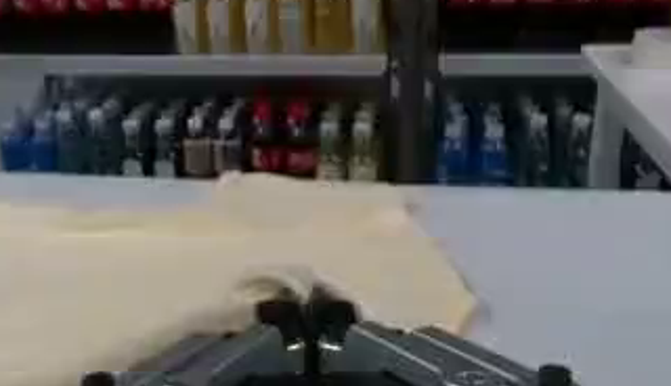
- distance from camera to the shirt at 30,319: 46.9 centimetres
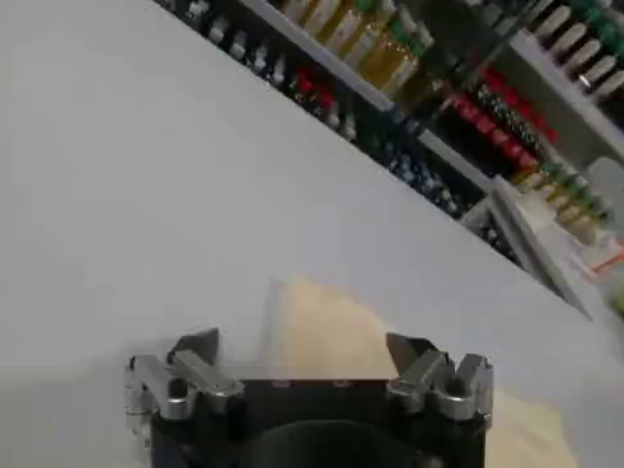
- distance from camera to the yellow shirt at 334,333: 29.4 centimetres
